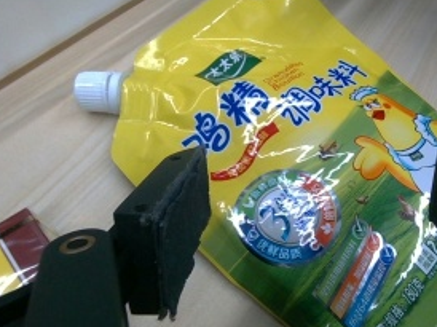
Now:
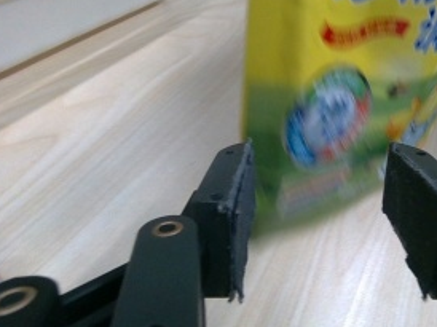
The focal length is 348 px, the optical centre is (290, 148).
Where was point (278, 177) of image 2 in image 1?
moved
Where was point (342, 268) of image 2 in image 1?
hidden
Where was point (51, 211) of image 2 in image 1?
[108, 178]
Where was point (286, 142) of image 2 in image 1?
moved
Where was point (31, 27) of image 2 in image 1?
out of view
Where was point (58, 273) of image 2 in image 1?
hidden
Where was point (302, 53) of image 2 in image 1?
moved
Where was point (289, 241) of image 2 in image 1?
hidden
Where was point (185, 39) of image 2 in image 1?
out of view
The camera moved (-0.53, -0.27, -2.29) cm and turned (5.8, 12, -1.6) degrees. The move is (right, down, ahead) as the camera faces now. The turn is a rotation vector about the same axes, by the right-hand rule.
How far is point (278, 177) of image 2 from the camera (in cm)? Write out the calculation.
Same point in image 1: it moved, so can't triangulate
Depth by eye ≈ 15.6 cm
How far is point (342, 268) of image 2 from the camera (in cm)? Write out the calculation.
Same point in image 1: hidden, so can't triangulate
Depth by eye ≈ 18.8 cm
